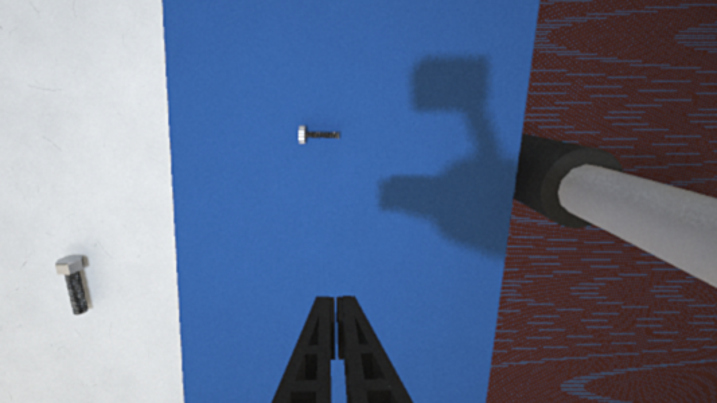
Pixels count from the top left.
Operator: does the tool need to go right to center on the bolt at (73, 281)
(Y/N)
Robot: N
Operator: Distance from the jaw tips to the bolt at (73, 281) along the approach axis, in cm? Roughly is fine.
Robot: ~28 cm
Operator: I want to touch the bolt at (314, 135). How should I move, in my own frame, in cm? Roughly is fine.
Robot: left by 1 cm; up by 4 cm; forward by 28 cm
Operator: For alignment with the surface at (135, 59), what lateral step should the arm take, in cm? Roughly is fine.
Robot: left by 20 cm
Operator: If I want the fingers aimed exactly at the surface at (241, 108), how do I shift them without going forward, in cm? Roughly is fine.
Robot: left by 9 cm; up by 6 cm
